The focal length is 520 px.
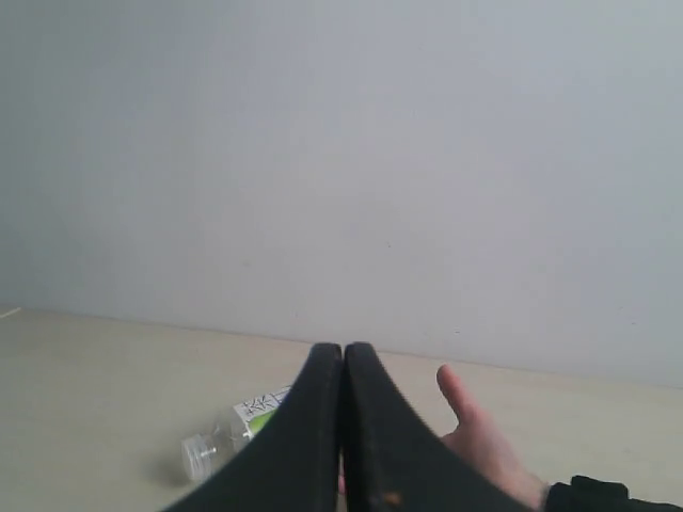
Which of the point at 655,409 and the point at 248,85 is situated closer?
the point at 655,409

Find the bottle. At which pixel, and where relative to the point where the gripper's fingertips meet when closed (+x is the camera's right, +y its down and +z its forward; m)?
(231, 436), offset (-0.113, 0.177, 0.429)

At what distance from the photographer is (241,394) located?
701 mm

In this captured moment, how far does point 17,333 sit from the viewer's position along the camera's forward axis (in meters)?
0.930

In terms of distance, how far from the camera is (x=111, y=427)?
2.115ft

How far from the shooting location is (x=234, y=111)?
764 mm

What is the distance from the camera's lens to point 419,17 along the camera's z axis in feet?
2.079

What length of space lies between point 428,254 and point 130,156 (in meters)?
0.502

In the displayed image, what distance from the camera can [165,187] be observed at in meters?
0.850

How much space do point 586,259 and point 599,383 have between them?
16.3 centimetres

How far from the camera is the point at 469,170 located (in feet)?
2.192

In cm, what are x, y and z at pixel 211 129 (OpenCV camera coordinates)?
(-19.1, -15.8, 78.6)

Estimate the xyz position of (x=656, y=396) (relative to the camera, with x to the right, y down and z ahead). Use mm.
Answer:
(384, 195, 643)

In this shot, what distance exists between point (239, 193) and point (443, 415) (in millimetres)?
430

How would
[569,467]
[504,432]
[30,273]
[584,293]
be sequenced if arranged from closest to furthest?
[569,467]
[504,432]
[584,293]
[30,273]

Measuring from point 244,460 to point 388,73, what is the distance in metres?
0.645

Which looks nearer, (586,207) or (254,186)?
(586,207)

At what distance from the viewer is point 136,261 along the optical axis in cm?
92.0
